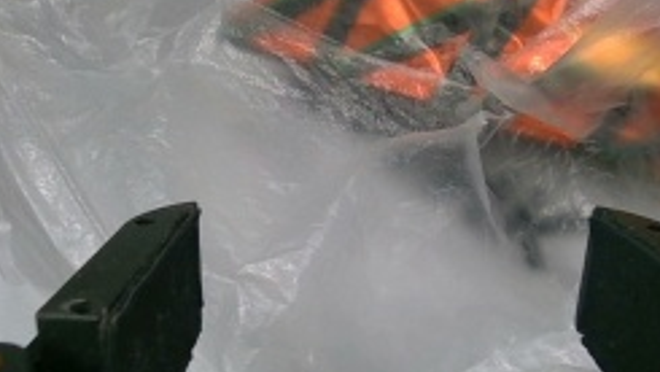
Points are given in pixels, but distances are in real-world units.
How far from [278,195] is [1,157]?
110mm

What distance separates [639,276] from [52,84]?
228 mm

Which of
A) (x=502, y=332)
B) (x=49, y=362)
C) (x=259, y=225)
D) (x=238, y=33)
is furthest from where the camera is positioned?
(x=238, y=33)

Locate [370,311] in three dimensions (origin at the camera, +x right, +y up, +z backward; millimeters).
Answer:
(12, -37, -170)

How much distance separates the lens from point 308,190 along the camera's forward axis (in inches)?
7.87

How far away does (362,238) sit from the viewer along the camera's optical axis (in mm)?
186

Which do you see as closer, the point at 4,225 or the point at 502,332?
the point at 502,332

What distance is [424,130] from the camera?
0.666 feet

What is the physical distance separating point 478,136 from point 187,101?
0.110 meters

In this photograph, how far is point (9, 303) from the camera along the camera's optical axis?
0.187 m

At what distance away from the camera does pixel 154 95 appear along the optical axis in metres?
0.230

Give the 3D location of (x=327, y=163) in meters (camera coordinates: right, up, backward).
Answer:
(-0.001, 0.008, -0.204)

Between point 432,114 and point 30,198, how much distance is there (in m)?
0.146

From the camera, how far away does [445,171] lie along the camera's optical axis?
0.194 meters

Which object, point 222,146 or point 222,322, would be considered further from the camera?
point 222,146

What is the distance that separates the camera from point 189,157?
213mm

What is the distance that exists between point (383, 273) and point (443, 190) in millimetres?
35

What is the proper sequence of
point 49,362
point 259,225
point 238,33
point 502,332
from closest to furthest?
1. point 49,362
2. point 502,332
3. point 259,225
4. point 238,33

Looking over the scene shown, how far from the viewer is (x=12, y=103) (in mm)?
235

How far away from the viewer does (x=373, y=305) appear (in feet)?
0.561

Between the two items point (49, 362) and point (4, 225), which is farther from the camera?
point (4, 225)

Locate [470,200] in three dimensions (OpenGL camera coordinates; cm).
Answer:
(4.5, -0.5, -18.7)

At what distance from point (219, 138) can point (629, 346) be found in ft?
0.528
